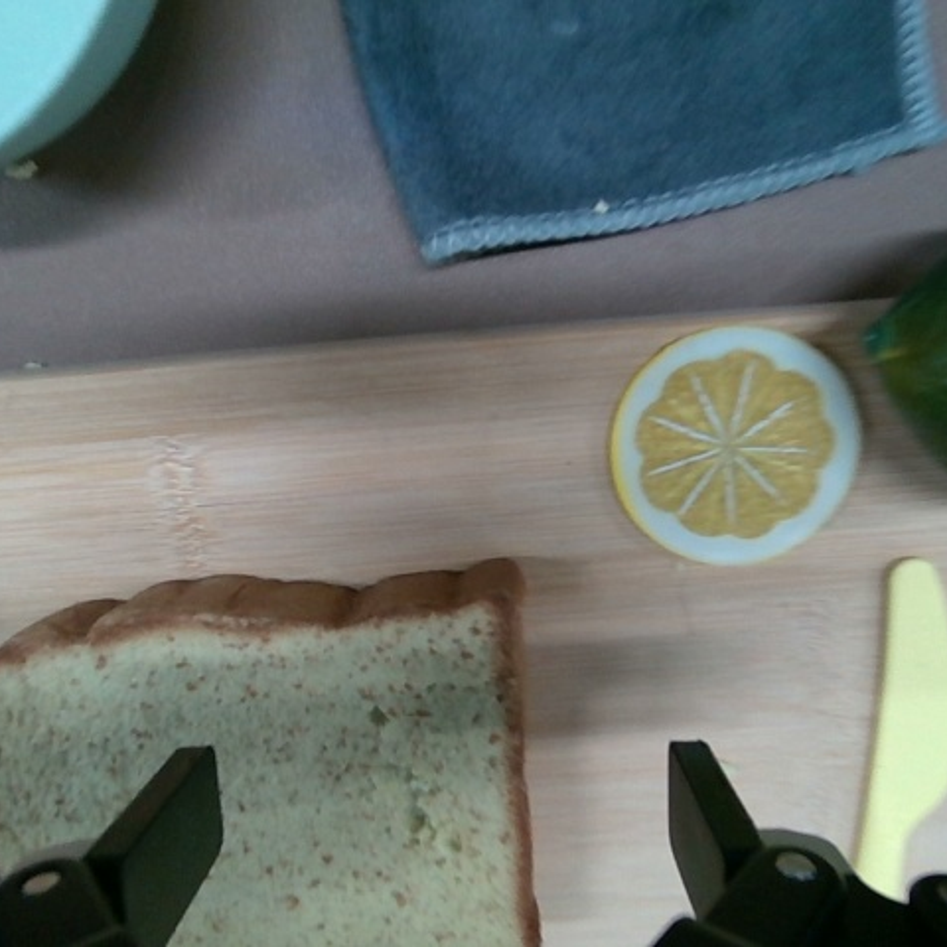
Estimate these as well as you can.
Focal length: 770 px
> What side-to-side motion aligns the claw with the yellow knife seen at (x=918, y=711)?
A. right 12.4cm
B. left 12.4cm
A.
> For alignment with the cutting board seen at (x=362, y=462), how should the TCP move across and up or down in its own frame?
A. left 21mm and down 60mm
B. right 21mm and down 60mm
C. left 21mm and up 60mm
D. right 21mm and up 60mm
C.
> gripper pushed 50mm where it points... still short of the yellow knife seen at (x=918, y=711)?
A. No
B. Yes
A.
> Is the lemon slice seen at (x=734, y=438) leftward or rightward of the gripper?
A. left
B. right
B.
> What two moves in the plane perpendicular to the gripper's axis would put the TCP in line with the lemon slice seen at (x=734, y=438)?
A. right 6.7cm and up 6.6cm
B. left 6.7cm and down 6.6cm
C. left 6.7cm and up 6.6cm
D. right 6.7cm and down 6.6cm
A.
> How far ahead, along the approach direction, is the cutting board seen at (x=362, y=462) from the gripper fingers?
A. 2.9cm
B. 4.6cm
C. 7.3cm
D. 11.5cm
A.
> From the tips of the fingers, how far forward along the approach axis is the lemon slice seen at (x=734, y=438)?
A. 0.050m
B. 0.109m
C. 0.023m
C.
